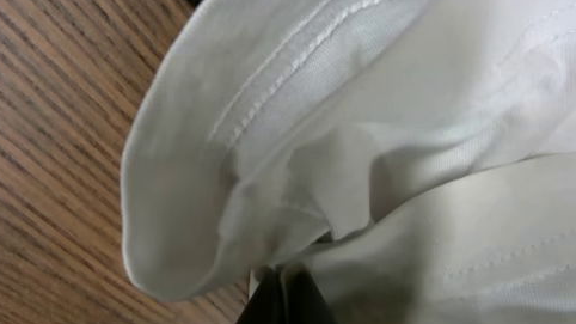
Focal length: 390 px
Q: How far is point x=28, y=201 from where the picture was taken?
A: Its depth is about 8.2 centimeters.
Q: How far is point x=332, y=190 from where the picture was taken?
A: Its depth is about 9.3 centimeters.
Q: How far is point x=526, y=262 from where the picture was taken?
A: Its depth is about 11.5 centimeters.
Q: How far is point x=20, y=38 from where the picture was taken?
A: Its depth is about 7.0 centimeters.
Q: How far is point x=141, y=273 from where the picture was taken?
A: Its depth is about 9.3 centimeters.
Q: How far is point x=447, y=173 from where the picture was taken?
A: Its depth is about 10.0 centimeters.
